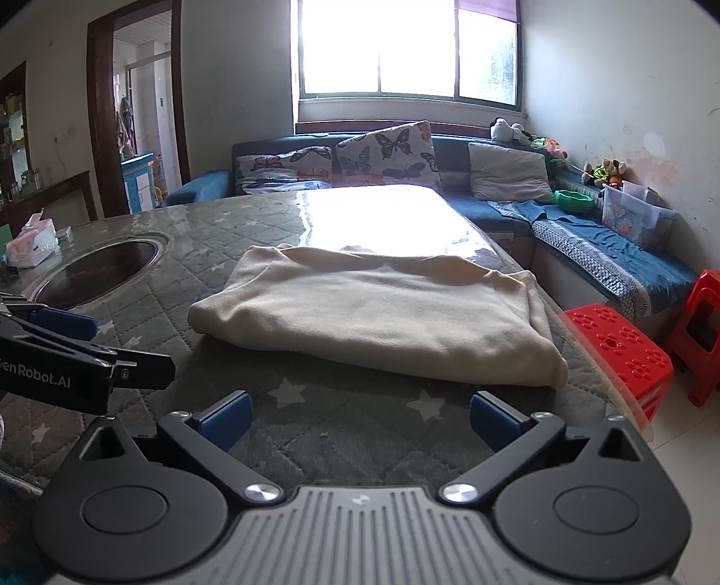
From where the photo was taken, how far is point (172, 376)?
0.533ft

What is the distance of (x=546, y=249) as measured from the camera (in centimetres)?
155.5

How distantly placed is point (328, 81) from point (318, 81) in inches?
3.42

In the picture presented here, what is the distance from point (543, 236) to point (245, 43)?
2.200m

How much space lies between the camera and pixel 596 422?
0.176 metres

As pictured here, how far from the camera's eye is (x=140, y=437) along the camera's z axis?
0.070 meters

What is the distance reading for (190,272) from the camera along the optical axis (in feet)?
1.252

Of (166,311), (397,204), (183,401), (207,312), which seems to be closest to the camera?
(183,401)

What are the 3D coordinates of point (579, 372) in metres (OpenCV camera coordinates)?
(0.170, 0.059, 0.217)

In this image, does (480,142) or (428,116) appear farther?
(428,116)

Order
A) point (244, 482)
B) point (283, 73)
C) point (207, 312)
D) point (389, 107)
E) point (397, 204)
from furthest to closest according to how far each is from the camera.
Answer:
1. point (389, 107)
2. point (283, 73)
3. point (397, 204)
4. point (207, 312)
5. point (244, 482)

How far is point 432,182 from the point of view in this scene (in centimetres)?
203.1

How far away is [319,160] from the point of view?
198.5 centimetres

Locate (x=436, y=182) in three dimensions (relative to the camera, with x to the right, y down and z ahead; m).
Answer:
(0.486, -0.703, 2.046)

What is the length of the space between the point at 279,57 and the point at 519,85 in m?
2.233

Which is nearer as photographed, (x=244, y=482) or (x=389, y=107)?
(x=244, y=482)

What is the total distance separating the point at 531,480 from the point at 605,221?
2.128 m

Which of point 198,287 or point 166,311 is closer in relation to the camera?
point 166,311

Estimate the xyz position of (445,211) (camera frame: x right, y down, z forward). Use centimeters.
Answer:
(14.8, -14.2, 56.6)

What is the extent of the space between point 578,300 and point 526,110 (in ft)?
7.491

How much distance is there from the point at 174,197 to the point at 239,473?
169.9cm

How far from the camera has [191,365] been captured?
23.6 cm

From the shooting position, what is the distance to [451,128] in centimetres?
246.0
